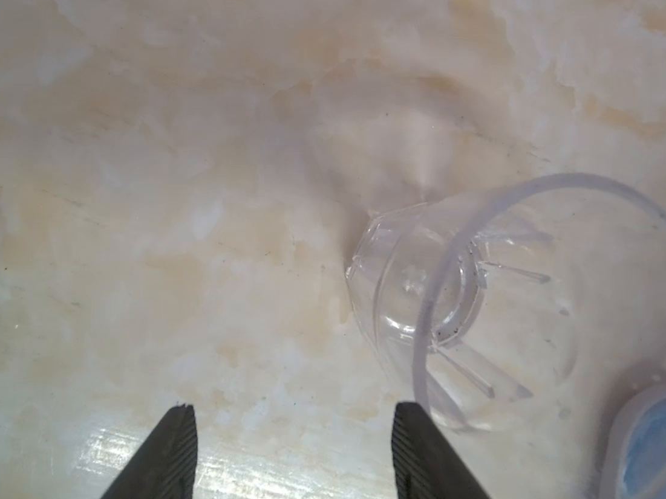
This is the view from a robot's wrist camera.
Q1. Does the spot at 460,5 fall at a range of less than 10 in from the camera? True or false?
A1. True.

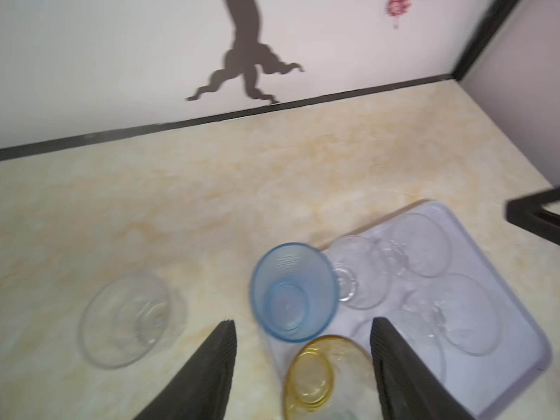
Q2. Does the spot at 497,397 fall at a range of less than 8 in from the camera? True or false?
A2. False.

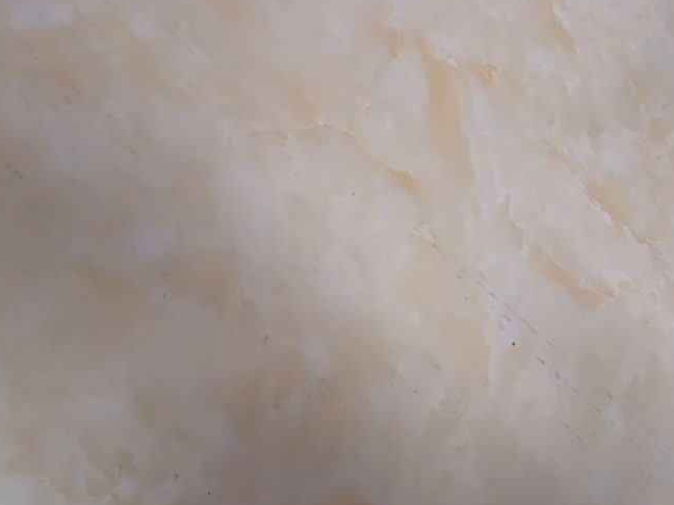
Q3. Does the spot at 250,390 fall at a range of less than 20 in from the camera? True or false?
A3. True.

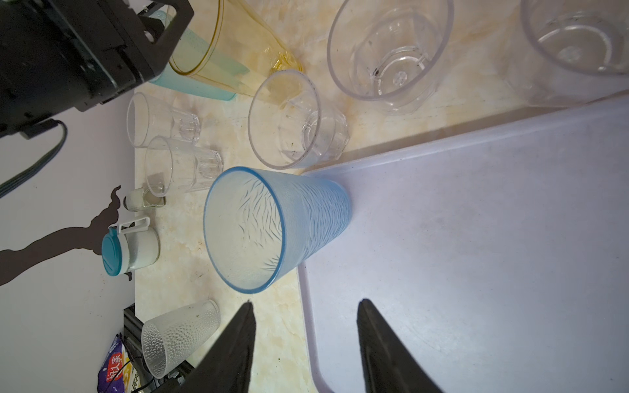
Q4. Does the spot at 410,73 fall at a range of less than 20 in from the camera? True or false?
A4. True.

